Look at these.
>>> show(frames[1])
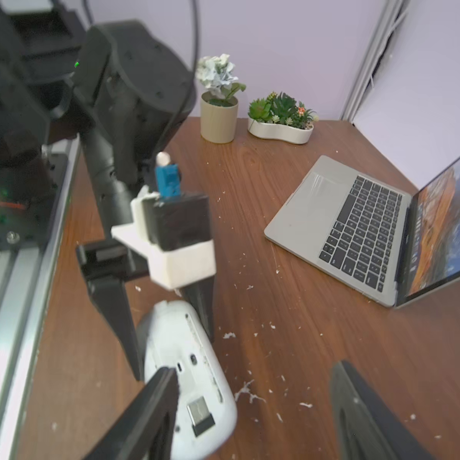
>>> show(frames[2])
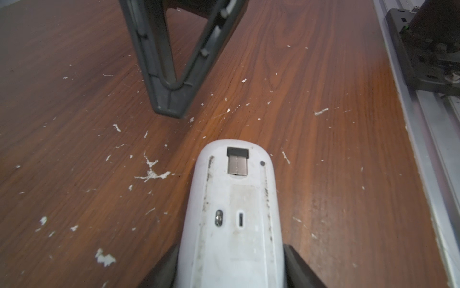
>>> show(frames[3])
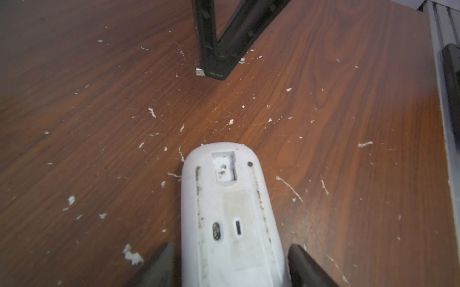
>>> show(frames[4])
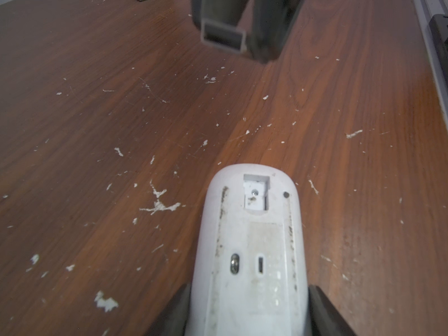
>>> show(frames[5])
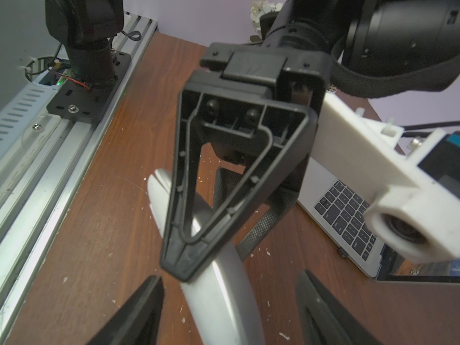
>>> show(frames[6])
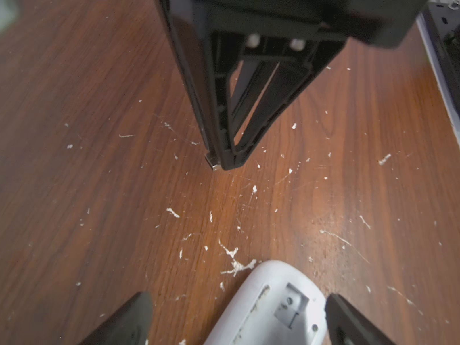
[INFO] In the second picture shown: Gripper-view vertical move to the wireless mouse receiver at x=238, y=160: up
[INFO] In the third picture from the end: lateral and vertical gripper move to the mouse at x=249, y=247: right by 0.0 cm, then up by 1.8 cm
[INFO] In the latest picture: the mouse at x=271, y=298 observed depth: 11.4 cm
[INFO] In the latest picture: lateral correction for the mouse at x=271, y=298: right
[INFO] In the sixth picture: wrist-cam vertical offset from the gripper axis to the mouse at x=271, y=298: down by 1.9 cm
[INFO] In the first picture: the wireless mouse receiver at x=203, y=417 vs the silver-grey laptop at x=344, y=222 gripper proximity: the wireless mouse receiver
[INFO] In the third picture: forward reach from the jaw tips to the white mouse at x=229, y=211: 0.7 cm
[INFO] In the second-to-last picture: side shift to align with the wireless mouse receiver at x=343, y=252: right by 17.6 cm
